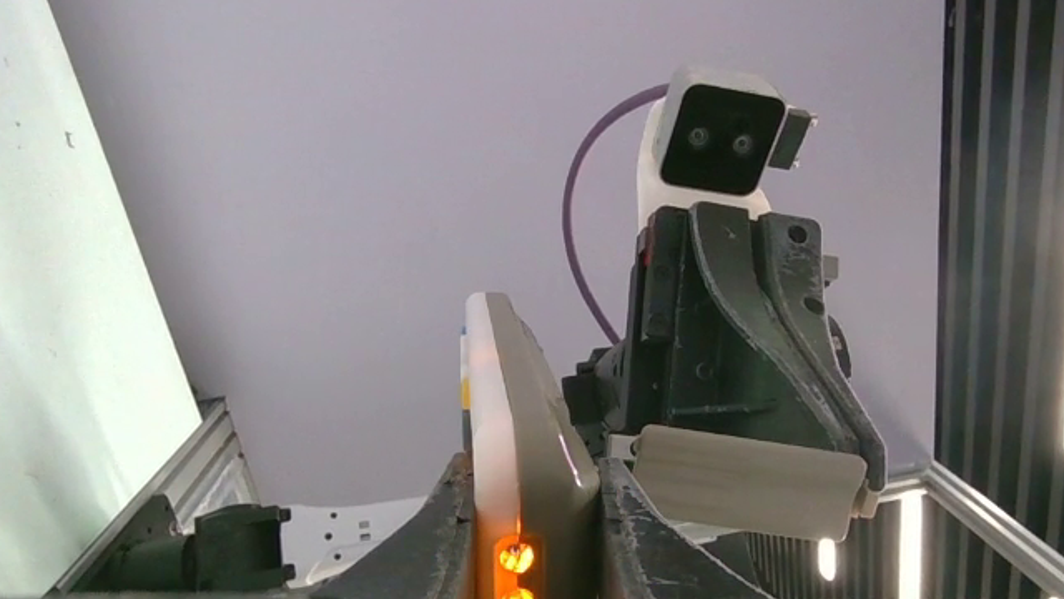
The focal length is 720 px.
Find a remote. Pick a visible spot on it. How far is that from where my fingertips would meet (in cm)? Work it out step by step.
Where the fingertips would meet: pixel (547, 469), depth ≈ 14.9 cm
Remote: pixel (524, 460), depth ≈ 10.9 cm
Forward = object depth − fingertip depth = 10.9 − 14.9 = -4.0 cm
Right of the fingertips ≈ -0.3 cm
Down from the fingertips ≈ -0.6 cm
Straight-line distance = √(forward² + right² + down²) = √((-4.0)² + (-0.3)² + (-0.6)²) = 4.1 cm
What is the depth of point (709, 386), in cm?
24.8
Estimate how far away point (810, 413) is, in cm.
19.2
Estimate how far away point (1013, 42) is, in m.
2.183
